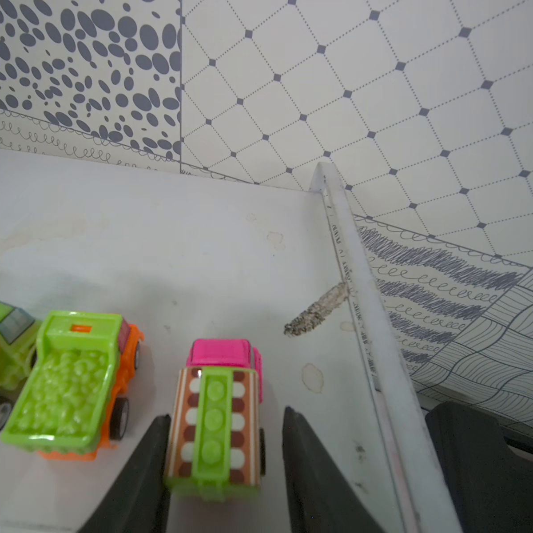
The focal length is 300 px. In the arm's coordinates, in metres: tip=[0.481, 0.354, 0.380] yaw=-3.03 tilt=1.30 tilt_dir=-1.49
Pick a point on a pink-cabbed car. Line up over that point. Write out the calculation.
Pink-cabbed car: at (219, 415)
Spot straight below the gripper: (226, 431)
Error right in the image: about -0.003 m
Error up in the image: about -0.002 m
Image right, in the arm's axes = (cos(yaw), sin(yaw)) = (cos(-3.03), sin(-3.03)) = (-0.994, -0.111)
Image up, in the arm's axes = (-sin(yaw), cos(yaw)) = (0.111, -0.994)
Move = error right * image right + error up * image up = -0.003 * (-0.994, -0.111) + (-0.002) * (0.111, -0.994) = (0.003, 0.002) m
Goal = tip + move = (0.481, 0.354) + (0.003, 0.002) = (0.484, 0.356) m
Distance to move = sqrt(0.003^2 + 0.002^2) = 0.004 m
Lined up to begin with (within 0.02 m)? 0.004 < 0.02, so yes
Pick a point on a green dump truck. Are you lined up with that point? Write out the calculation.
Green dump truck: at (73, 383)
Spot straight below the gripper: (226, 431)
Error right in the image: about -0.048 m
Error up in the image: about 0.006 m
Image right, in the arm's axes = (cos(yaw), sin(yaw)) = (cos(-3.03), sin(-3.03)) = (-0.994, -0.111)
Image up, in the arm's axes = (-sin(yaw), cos(yaw)) = (0.111, -0.994)
Move = error right * image right + error up * image up = -0.048 * (-0.994, -0.111) + 0.006 * (0.111, -0.994) = (0.048, -0.001) m
Goal = tip + move = (0.481, 0.354) + (0.048, -0.001) = (0.529, 0.353) m
Distance to move = sqrt(0.048^2 + (-0.001)^2) = 0.048 m
Lined up (within 0.02 m)? 0.048 >= 0.02, so no
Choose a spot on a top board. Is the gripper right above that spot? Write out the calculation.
Top board: at (125, 240)
Spot straight below the gripper: (226, 431)
Error right in the image: about -0.058 m
Error up in the image: about 0.101 m
Image right, in the arm's axes = (cos(yaw), sin(yaw)) = (cos(-3.03), sin(-3.03)) = (-0.994, -0.111)
Image up, in the arm's axes = (-sin(yaw), cos(yaw)) = (0.111, -0.994)
Move = error right * image right + error up * image up = -0.058 * (-0.994, -0.111) + 0.101 * (0.111, -0.994) = (0.069, -0.094) m
Goal = tip + move = (0.481, 0.354) + (0.069, -0.094) = (0.550, 0.260) m
Distance to move = sqrt(0.069^2 + (-0.094)^2) = 0.117 m
Lined up (within 0.02 m)? 0.117 >= 0.02, so no
